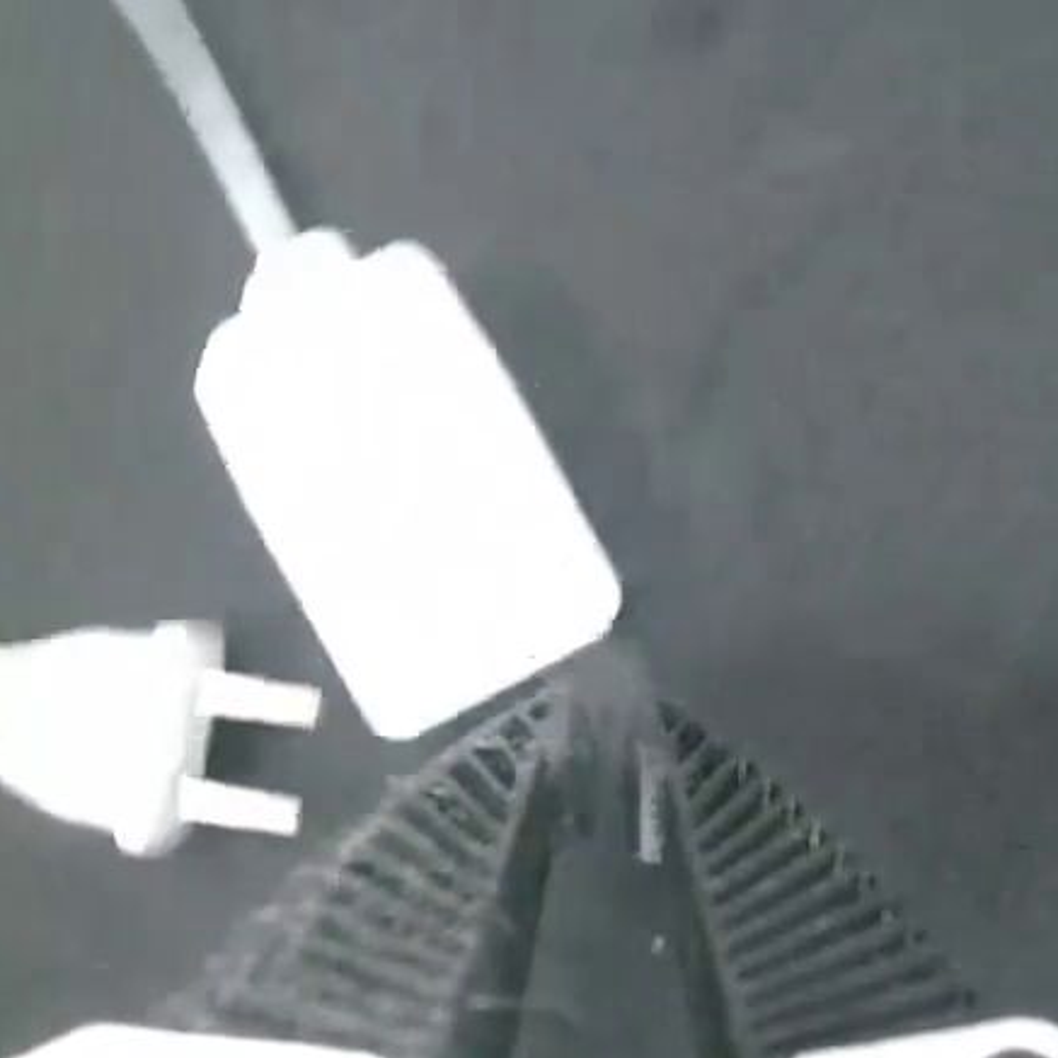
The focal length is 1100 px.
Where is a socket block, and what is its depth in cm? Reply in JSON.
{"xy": [412, 487], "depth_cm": 13.6}
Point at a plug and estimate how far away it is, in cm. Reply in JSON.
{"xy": [100, 725], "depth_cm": 12.8}
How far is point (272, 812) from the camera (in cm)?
13.6
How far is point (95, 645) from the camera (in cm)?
13.3
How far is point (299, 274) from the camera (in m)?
0.137
